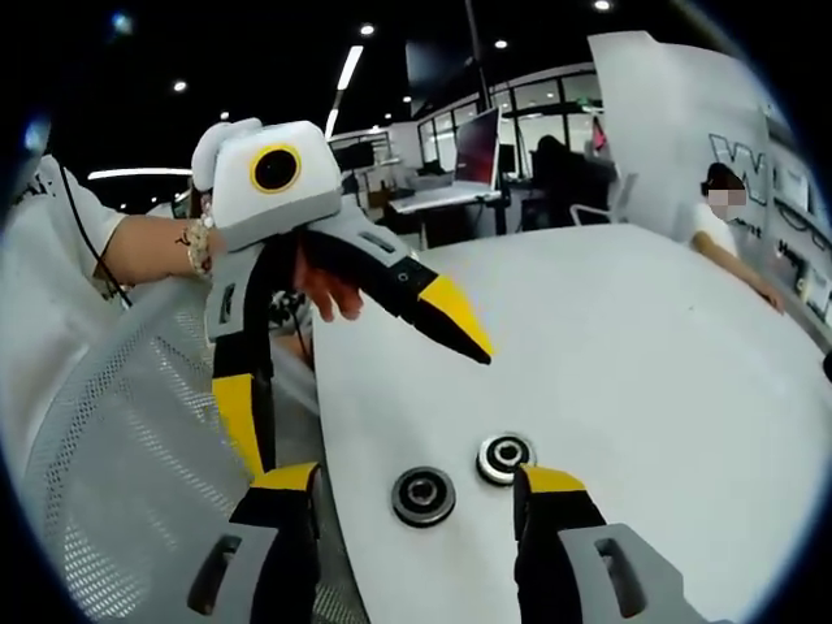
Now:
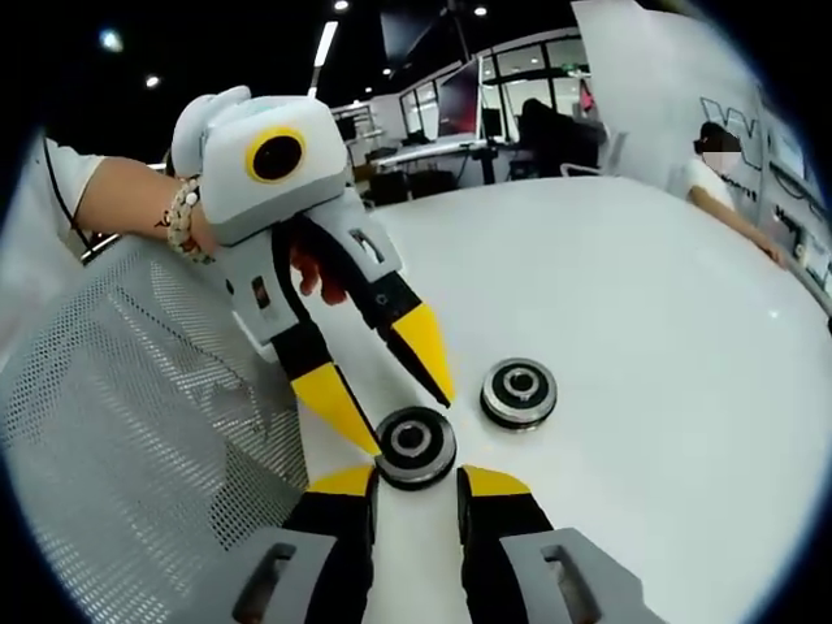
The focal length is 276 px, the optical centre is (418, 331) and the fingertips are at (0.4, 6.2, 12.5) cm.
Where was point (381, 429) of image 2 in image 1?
[399, 482]
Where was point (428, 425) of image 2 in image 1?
[435, 483]
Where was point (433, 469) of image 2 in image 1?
[438, 513]
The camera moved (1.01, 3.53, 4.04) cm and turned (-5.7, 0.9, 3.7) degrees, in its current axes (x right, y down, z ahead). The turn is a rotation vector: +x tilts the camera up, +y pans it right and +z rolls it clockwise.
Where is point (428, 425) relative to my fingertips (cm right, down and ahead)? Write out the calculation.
Match in image 1: (435, 483)
Lens distortion: too large to triangulate
Depth by eye ≈ 13.2 cm
Right of the camera ≈ 0.5 cm
Down from the camera ≈ 4.7 cm
From the fingertips = (right, down, depth) - fingertips = (0.5, 4.7, 13.2) - (0.4, 6.2, 12.5) = (0.1, -1.5, 0.7) cm
If I closed now, would that point be between the fingertips? maybe
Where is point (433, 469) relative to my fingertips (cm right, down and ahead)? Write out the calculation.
Match in image 1: (438, 513)
Lens distortion: too large to triangulate
Depth by eye ≈ 11.5 cm
Right of the camera ≈ 0.7 cm
Down from the camera ≈ 6.3 cm
From the fingertips = (right, down, depth) - fingertips = (0.7, 6.3, 11.5) - (0.4, 6.2, 12.5) = (0.3, 0.1, -1.0) cm
If I closed now, would that point be between the fingertips? yes
